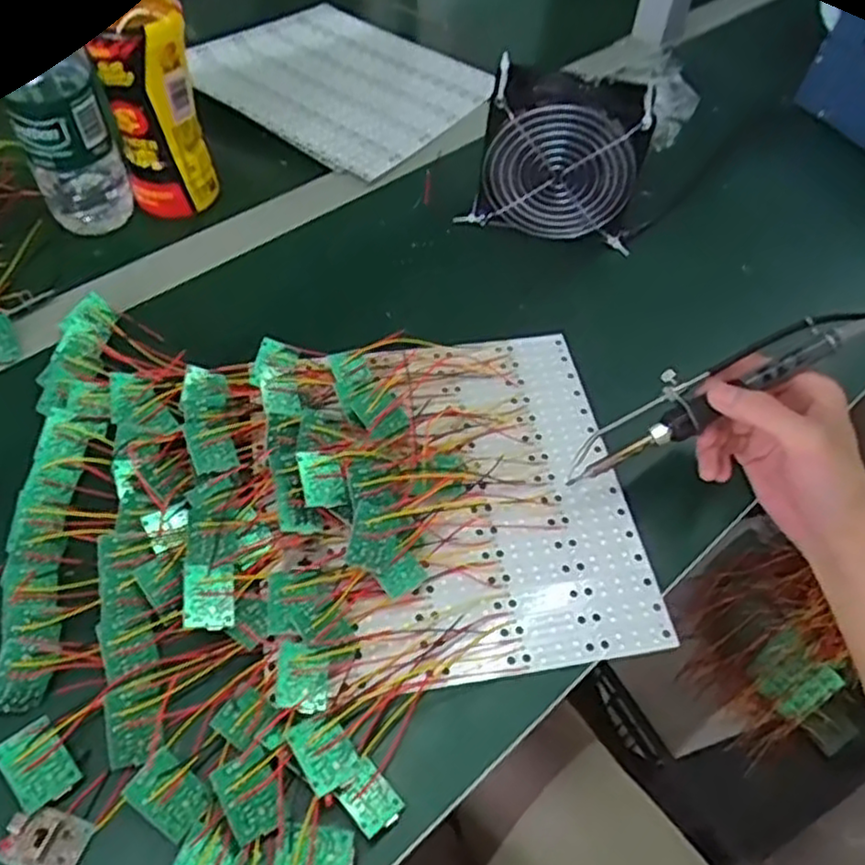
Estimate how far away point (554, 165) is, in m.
0.547
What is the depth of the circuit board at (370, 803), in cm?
35.1
